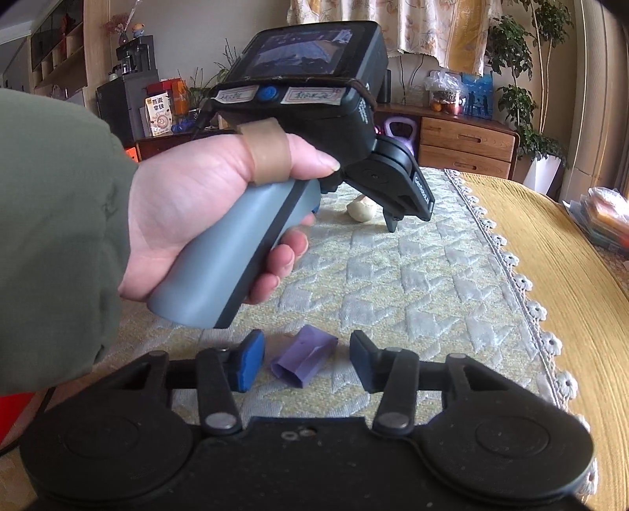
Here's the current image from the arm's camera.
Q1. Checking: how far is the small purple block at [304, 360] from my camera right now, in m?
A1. I'd estimate 0.146 m.

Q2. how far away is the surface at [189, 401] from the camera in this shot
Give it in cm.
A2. 14.1 cm from the camera.

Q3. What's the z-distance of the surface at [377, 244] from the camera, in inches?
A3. It's roughly 10.2 in from the lens.

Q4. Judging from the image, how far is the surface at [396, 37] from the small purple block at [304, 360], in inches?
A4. Roughly 67.2 in in a straight line.

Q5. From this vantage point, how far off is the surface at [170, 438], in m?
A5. The surface at [170, 438] sits about 0.047 m away.

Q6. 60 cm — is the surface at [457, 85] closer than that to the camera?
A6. No

